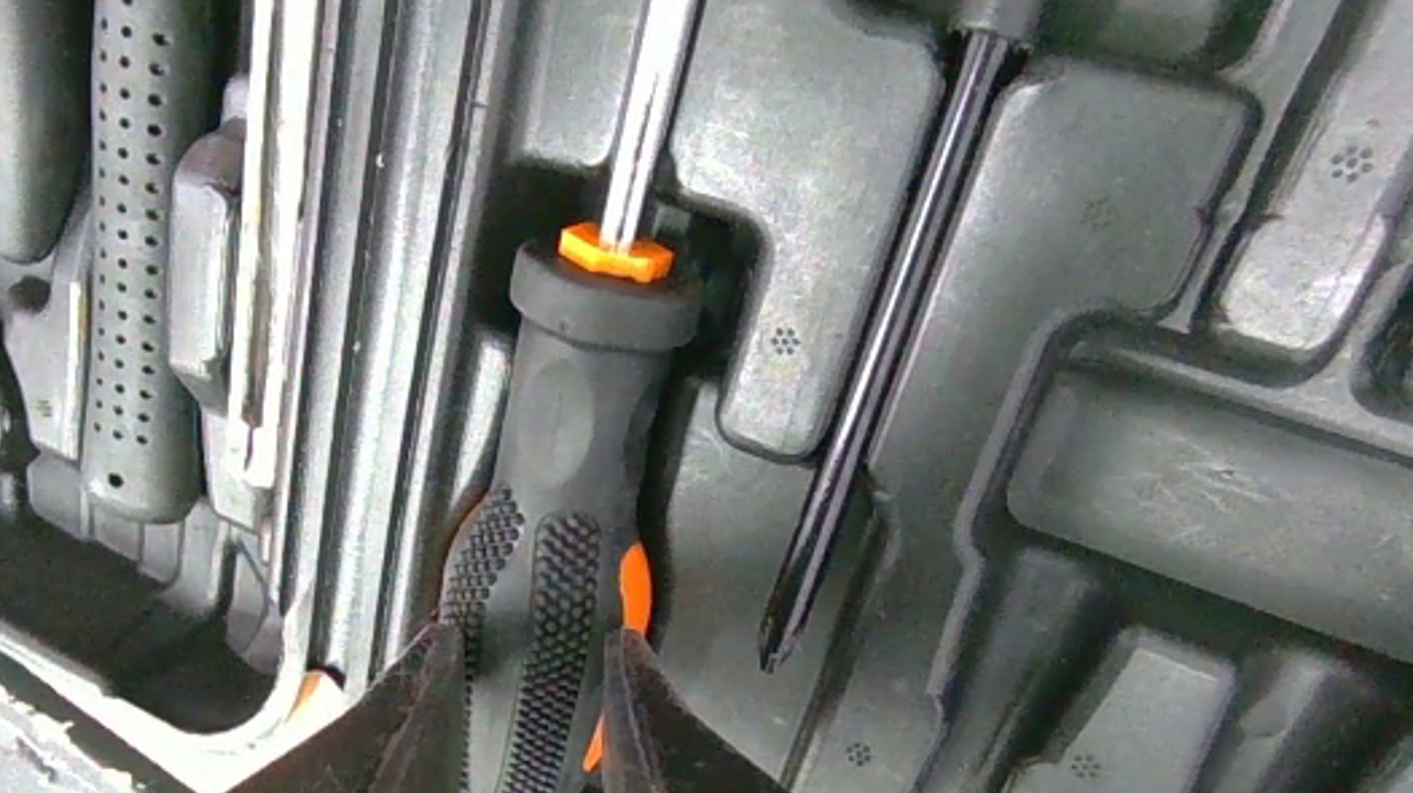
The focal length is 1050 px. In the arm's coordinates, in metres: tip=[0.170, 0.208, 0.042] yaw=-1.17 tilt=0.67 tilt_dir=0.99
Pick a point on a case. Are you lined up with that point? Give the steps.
Case: at (1234, 415)
Spot straight below the gripper: (535, 655)
Gap right in the picture: about 0.081 m
Gap up in the picture: about 0.042 m
Picture right, in the arm's axes = (cos(yaw), sin(yaw)) = (cos(-1.17), sin(-1.17)) = (0.390, -0.921)
Picture up, in the arm's axes = (-sin(yaw), cos(yaw)) = (0.921, 0.390)
Move = gap right * picture right + gap up * picture up = 0.081 * (0.390, -0.921) + 0.042 * (0.921, 0.390) = (0.070, -0.058) m
Target = tip + move = (0.170, 0.208) + (0.070, -0.058) = (0.240, 0.150) m
Length of the move = sqrt(0.070^2 + (-0.058)^2) = 0.091 m
Lined up (within 0.02 m)? 0.091 >= 0.02, so no
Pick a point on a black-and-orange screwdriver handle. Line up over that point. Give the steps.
Black-and-orange screwdriver handle: at (552, 512)
Spot straight below the gripper: (535, 655)
Gap right in the picture: about 0.004 m
Gap up in the picture: about 0.022 m
Picture right, in the arm's axes = (cos(yaw), sin(yaw)) = (cos(-1.17), sin(-1.17)) = (0.390, -0.921)
Picture up, in the arm's axes = (-sin(yaw), cos(yaw)) = (0.921, 0.390)
Move = gap right * picture right + gap up * picture up = 0.004 * (0.390, -0.921) + 0.022 * (0.921, 0.390) = (0.022, 0.005) m
Target = tip + move = (0.170, 0.208) + (0.022, 0.005) = (0.192, 0.213) m
Length of the move = sqrt(0.022^2 + 0.005^2) = 0.023 m
Lined up already (within 0.02 m)? 0.023 >= 0.02, so no
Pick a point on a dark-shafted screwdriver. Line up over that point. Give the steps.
Dark-shafted screwdriver: at (901, 337)
Spot straight below the gripper: (535, 655)
Gap right in the picture: about 0.046 m
Gap up in the picture: about 0.047 m
Picture right, in the arm's axes = (cos(yaw), sin(yaw)) = (cos(-1.17), sin(-1.17)) = (0.390, -0.921)
Picture up, in the arm's axes = (-sin(yaw), cos(yaw)) = (0.921, 0.390)
Move = gap right * picture right + gap up * picture up = 0.046 * (0.390, -0.921) + 0.047 * (0.921, 0.390) = (0.061, -0.024) m
Target = tip + move = (0.170, 0.208) + (0.061, -0.024) = (0.231, 0.184) m
Length of the move = sqrt(0.061^2 + (-0.024)^2) = 0.066 m
Lined up already (within 0.02 m)? 0.066 >= 0.02, so no
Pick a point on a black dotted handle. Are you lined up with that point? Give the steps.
Black dotted handle: at (130, 205)
Spot straight below the gripper: (535, 655)
Gap right in the picture: about -0.072 m
Gap up in the picture: about 0.061 m
Picture right, in the arm's axes = (cos(yaw), sin(yaw)) = (cos(-1.17), sin(-1.17)) = (0.390, -0.921)
Picture up, in the arm's axes = (-sin(yaw), cos(yaw)) = (0.921, 0.390)
Move = gap right * picture right + gap up * picture up = -0.072 * (0.390, -0.921) + 0.061 * (0.921, 0.390) = (0.028, 0.090) m
Target = tip + move = (0.170, 0.208) + (0.028, 0.090) = (0.198, 0.298) m
Length of the move = sqrt(0.028^2 + 0.090^2) = 0.094 m
Lined up (within 0.02 m)? 0.094 >= 0.02, so no
